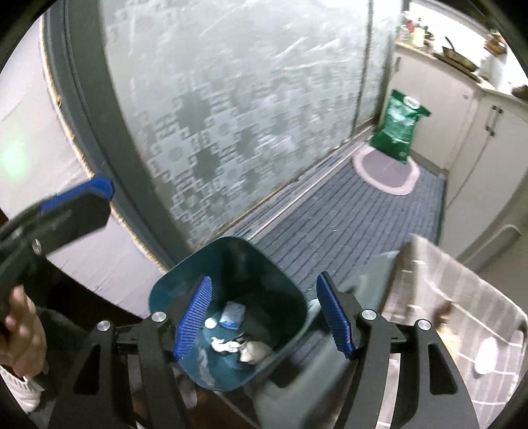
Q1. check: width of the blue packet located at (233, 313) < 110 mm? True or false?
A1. True.

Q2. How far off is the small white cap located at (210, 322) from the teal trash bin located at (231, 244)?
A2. 293 mm.

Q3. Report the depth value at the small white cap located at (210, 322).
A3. 516 mm.

